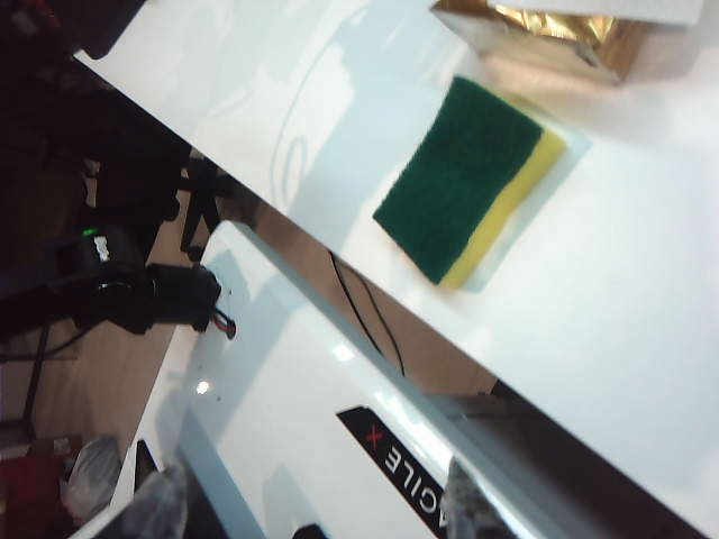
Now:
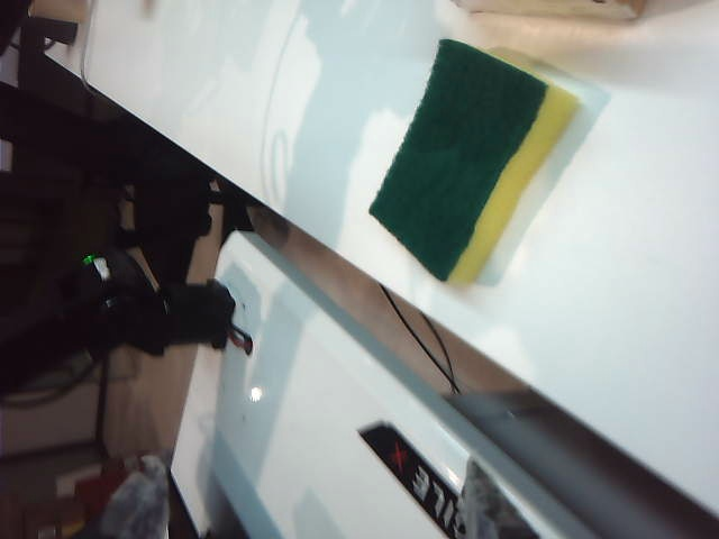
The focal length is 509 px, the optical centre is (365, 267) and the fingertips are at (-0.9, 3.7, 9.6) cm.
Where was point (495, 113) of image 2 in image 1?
[497, 146]
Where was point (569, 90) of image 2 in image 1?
[558, 134]
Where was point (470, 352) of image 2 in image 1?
[447, 349]
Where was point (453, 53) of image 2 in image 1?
[464, 89]
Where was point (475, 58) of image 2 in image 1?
[483, 97]
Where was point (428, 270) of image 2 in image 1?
[423, 274]
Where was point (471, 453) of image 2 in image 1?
[452, 451]
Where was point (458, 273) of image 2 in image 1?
[449, 279]
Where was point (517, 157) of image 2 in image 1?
[512, 185]
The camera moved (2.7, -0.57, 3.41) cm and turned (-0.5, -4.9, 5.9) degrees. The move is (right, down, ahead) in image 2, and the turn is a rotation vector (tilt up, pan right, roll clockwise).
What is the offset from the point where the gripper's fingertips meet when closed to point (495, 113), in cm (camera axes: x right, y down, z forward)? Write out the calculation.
Same point in image 1: (497, 146)
Lens distortion: small
Without the rotation = (497, 146) rotated by (0.5, 4.9, -5.9) degrees = (531, 123)
Parallax in x = 531 - 495 = 36 px
Pixels from centre = 531 - 365 = 166 px
Depth = (focal length * move right - pixels from centre * move ahead) / parallax = (509 * 2.7 - 166 * 3.41) / 36 = (1374.3 - 566.06) / 36 = 808.24 / 36 = 22.5 cm
Right of the camera = (x - centre x) * depth / focal length = (495 - 365) * 22.5 / 509 = 5.7 cm
Down from the camera = (y - centre y) * depth / focal length = (113 - 267) * 22.5 / 509 = -6.8 cm
Offset = (right, down, depth) - fingertips = (5.7, -6.8, 22.5) - (-0.9, 3.7, 9.6) = (6.6, -10.5, 12.9) cm
Is that point where the fingertips would close? no
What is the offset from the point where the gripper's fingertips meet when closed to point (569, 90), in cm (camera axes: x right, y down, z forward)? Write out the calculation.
Same point in image 1: (558, 134)
Lens distortion: small
Without the rotation = (558, 134) rotated by (0.5, 4.9, -5.9) degrees = (594, 102)
Parallax in x = 594 - 569 = 25 px
Pixels from centre = 594 - 365 = 229 px
Depth = (focal length * move right - pixels from centre * move ahead) / parallax = (509 * 2.7 - 229 * 3.41) / 25 = (1374.3 - 780.89) / 25 = 593.41 / 25 = 23.7 cm
Right of the camera: about 9.3 cm
Down from the camera: about -8.2 cm
Offset = (right, down, depth) - fingertips = (9.3, -8.2, 23.7) - (-0.9, 3.7, 9.6) = (10.2, -11.9, 14.1) cm
Is that point where the fingertips would close? no
